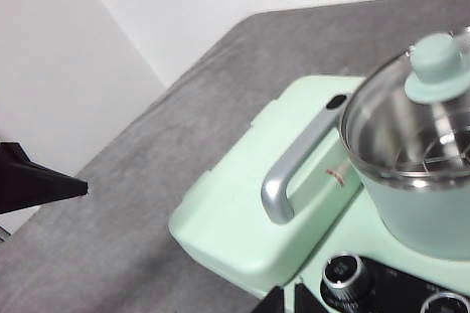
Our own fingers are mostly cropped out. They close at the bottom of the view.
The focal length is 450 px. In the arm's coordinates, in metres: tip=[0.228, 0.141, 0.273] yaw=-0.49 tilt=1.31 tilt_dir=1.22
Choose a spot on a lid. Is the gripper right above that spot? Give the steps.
Lid: at (459, 93)
Going straight down, the gripper lands: below the picture
Offset right in the picture ≈ 0.085 m
Offset up in the picture ≈ 0.186 m
Picture right, in the arm's axes = (cos(yaw), sin(yaw)) = (cos(-0.49), sin(-0.49)) = (0.882, -0.471)
Picture up, in the arm's axes = (-sin(yaw), cos(yaw)) = (0.471, 0.882)
Move = offset right × picture right + offset up × picture up = 0.085 × (0.882, -0.471) + 0.186 × (0.471, 0.882) = (0.163, 0.124) m
New position = tip + move = (0.228, 0.141) + (0.163, 0.124) = (0.391, 0.265) m
Distance to move = √(0.163² + 0.124²) = 0.205 m
Lined up (within 0.02 m)? 0.205 ≥ 0.02, so no
